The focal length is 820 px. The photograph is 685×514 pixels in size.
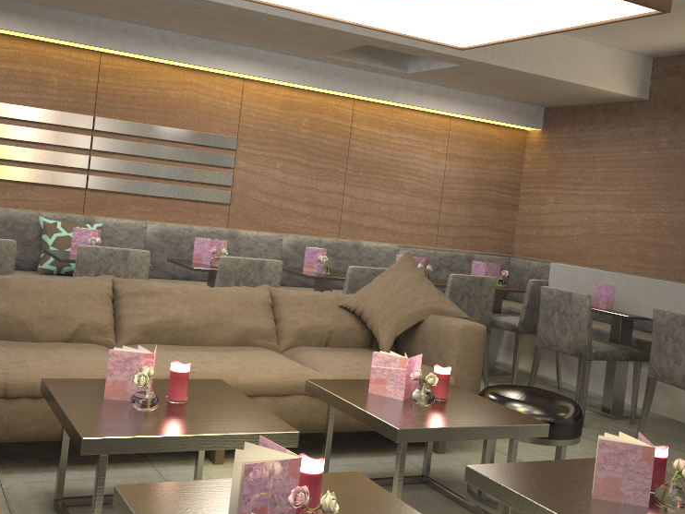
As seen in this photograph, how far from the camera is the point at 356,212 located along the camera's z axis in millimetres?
6618

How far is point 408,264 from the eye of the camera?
4.21 meters

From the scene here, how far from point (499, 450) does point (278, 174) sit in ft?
9.58

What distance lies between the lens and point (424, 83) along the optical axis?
658 centimetres

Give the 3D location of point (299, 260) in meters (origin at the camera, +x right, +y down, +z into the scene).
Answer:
(-0.33, 0.03, 6.21)

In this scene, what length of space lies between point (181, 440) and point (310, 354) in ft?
5.09

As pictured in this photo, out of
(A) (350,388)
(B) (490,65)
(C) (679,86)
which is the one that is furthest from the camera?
(C) (679,86)

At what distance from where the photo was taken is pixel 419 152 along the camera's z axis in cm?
686

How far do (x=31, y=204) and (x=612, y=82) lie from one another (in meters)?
4.25

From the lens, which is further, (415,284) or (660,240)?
(660,240)

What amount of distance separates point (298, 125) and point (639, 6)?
12.2 feet

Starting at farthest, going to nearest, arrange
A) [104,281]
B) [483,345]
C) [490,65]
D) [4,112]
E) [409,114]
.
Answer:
[409,114] → [490,65] → [4,112] → [483,345] → [104,281]

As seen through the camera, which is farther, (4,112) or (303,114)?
(303,114)

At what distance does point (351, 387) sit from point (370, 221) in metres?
3.56

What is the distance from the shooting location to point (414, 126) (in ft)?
22.3

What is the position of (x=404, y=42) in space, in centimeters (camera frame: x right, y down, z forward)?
(40, -137, 516)

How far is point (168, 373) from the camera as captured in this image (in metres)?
3.19

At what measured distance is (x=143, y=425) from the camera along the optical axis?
7.76ft

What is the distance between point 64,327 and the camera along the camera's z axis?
11.2 ft

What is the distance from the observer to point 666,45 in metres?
5.84

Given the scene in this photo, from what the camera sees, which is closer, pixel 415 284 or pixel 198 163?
pixel 415 284

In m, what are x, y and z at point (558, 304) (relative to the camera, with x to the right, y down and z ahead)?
(1.30, 0.28, 5.04)

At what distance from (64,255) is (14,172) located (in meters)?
1.06
